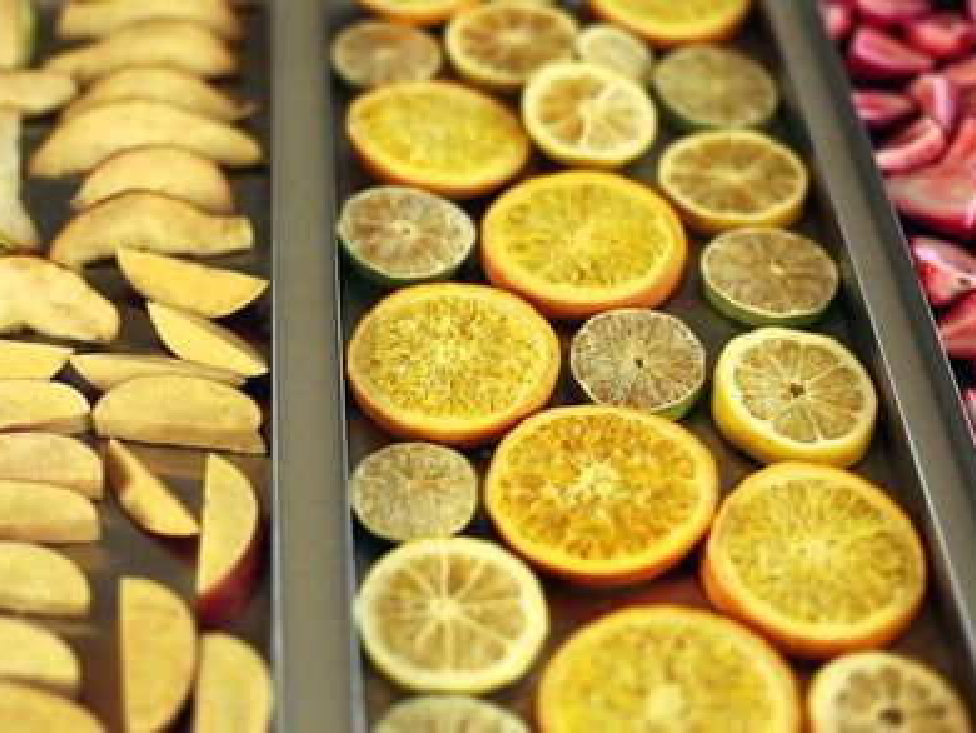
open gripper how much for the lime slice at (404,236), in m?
Close to 0.05 m.
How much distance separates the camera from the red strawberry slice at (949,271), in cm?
I'd estimate 81 cm.
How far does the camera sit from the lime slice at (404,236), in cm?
The depth is 81 cm.
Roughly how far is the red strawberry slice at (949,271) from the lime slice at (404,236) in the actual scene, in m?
0.19 m or so.
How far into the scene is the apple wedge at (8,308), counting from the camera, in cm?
It's 79 cm away.
